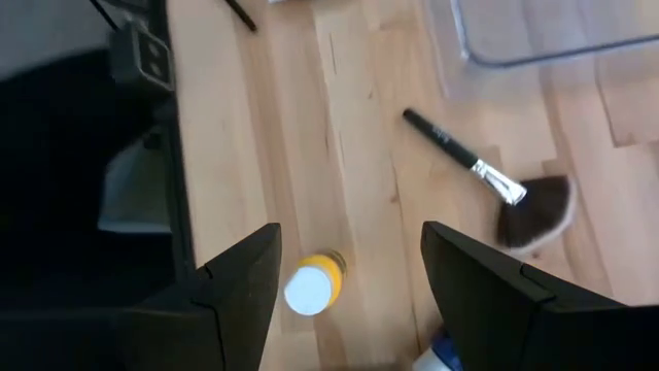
the small yellow paint bottle left/right of gripper: Left.
fingertips to the small yellow paint bottle along approach axis: 5.9 cm.
